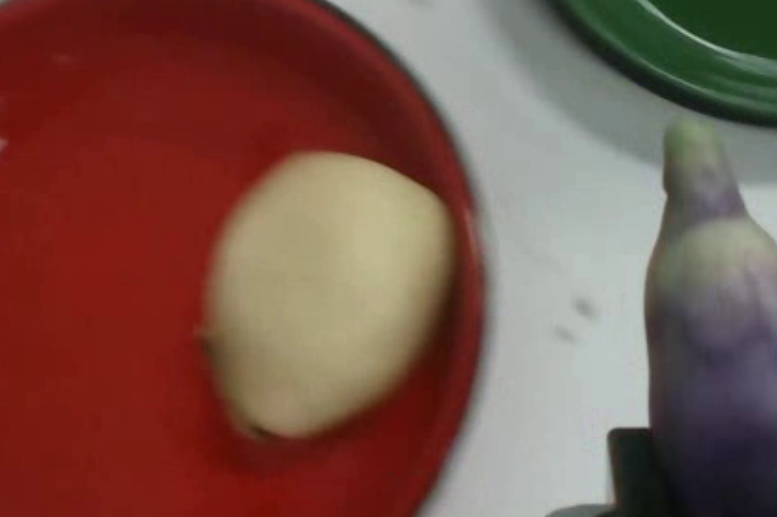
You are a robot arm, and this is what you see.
Looking at the red plate and the yellow fruit, what sits nearer the lens is the yellow fruit.
A gripper closing on the yellow fruit needs an opening of about 7.1 centimetres.
The range from the camera to the eggplant is 14.5 centimetres.
